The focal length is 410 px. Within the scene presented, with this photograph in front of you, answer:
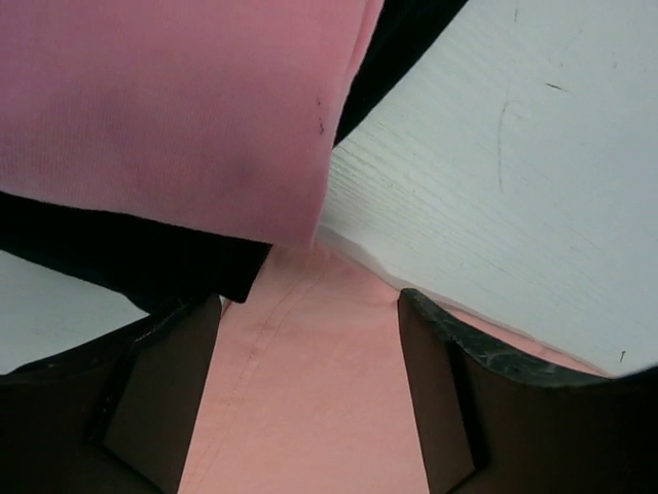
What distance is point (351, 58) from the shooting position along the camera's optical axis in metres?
0.101

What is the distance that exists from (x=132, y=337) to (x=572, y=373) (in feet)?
0.305

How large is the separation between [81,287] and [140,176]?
82mm

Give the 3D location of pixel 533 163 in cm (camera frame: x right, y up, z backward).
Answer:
(9.8, 4.1, -18.5)

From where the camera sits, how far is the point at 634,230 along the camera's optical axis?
222mm

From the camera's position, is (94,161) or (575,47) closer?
(94,161)

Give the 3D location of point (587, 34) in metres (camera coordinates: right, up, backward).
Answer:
(0.111, 0.090, -0.167)

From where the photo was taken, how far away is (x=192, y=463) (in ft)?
0.660

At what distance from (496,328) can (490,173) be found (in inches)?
3.54

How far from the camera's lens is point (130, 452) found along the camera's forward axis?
83 mm

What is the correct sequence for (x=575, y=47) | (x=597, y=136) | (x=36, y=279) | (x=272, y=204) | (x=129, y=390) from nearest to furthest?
(x=129, y=390) → (x=272, y=204) → (x=36, y=279) → (x=575, y=47) → (x=597, y=136)

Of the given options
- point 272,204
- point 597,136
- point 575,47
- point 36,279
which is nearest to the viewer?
point 272,204

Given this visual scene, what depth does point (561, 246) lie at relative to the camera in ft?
0.694

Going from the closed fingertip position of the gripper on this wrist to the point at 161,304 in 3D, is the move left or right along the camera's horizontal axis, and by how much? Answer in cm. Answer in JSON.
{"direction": "left", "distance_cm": 4.6}

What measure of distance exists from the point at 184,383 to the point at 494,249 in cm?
15.6

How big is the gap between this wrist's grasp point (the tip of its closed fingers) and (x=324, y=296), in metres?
0.035

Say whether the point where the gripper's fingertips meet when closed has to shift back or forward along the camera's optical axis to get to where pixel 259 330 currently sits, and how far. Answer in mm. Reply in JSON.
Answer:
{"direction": "forward", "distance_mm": 32}

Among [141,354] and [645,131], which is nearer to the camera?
[141,354]

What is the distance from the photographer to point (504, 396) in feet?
0.201

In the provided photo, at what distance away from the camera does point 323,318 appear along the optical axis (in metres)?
0.188

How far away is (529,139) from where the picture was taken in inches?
7.08

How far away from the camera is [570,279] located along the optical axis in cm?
22.3

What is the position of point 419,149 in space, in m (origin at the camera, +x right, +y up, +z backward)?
(0.041, 0.042, -0.167)

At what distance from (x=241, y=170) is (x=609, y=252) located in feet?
0.718

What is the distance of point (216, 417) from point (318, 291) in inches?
3.15

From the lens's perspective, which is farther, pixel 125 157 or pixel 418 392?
pixel 418 392

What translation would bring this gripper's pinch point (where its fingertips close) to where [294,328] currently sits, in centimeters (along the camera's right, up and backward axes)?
(-0.7, -1.9, -3.6)
